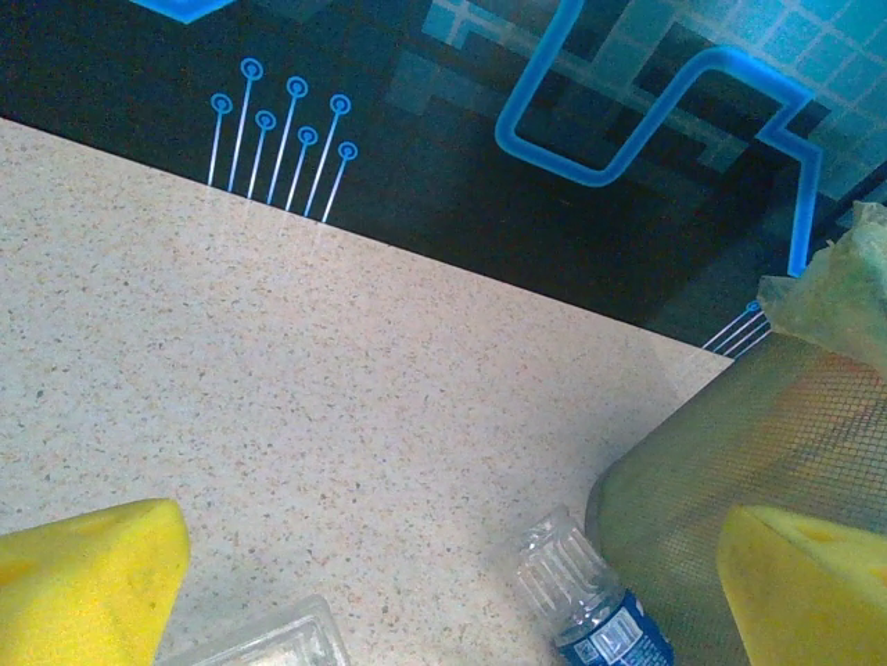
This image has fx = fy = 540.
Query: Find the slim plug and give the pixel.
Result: I can't answer that: there isn't a slim plug in the photo.
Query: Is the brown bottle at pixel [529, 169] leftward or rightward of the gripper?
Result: I don't see a brown bottle.
